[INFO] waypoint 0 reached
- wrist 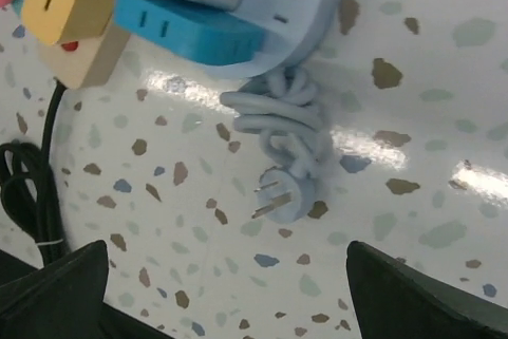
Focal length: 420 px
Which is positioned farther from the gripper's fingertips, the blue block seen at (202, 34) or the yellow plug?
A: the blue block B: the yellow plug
B
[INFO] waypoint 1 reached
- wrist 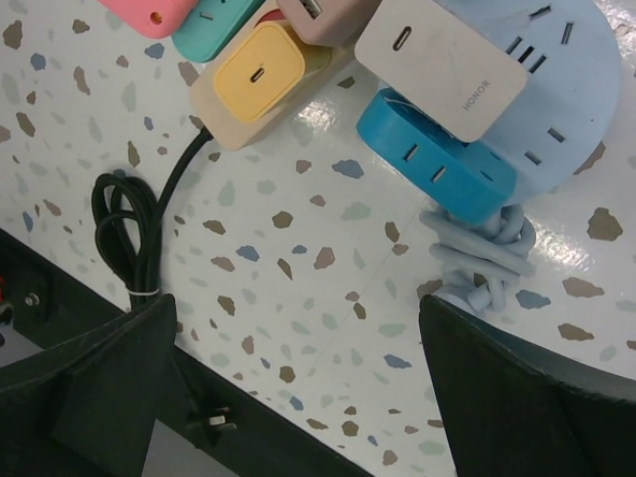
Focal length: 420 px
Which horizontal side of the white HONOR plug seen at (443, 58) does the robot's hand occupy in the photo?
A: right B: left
B
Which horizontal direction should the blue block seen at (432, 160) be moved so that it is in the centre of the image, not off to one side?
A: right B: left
B
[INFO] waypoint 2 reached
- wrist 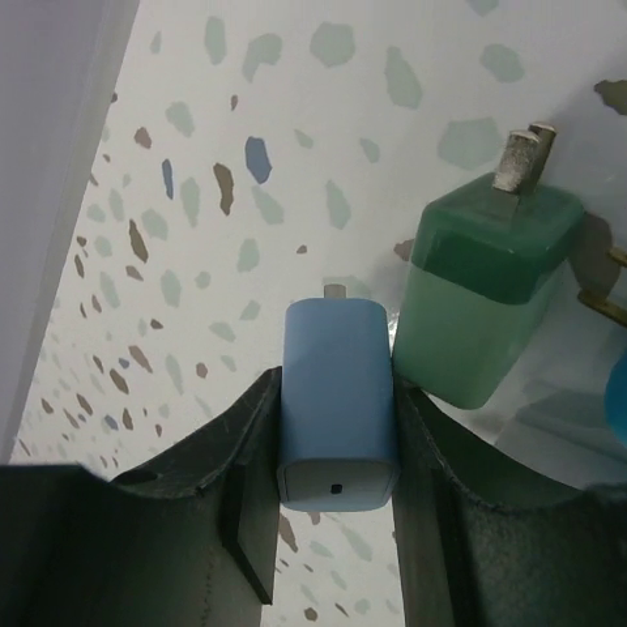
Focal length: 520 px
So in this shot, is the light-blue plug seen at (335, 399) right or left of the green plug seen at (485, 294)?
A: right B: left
B
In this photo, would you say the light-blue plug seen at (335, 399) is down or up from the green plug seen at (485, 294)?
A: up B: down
B
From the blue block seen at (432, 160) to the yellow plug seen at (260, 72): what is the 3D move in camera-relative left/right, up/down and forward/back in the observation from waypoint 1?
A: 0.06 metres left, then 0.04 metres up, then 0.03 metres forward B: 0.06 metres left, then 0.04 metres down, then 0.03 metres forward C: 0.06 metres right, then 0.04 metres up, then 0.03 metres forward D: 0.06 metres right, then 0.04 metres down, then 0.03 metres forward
A
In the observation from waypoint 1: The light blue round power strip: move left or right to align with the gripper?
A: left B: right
A
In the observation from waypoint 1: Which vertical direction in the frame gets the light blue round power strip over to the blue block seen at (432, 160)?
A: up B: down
B
